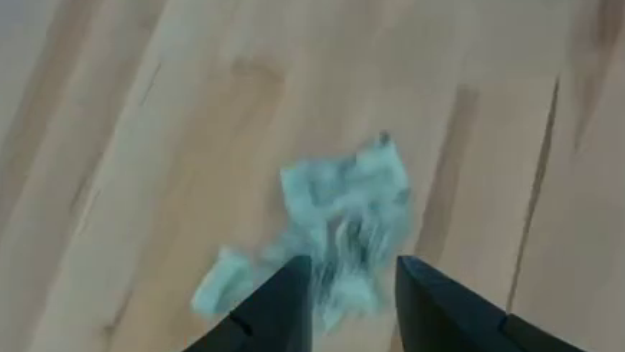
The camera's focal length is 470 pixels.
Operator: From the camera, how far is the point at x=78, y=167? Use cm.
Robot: 26 cm
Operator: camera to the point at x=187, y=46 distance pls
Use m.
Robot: 0.27 m
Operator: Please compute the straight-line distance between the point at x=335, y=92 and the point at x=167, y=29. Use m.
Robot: 0.11 m
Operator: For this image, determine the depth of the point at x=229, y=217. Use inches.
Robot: 9 in
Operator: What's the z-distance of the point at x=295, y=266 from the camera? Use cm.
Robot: 10 cm
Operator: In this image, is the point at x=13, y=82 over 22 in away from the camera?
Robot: Nope
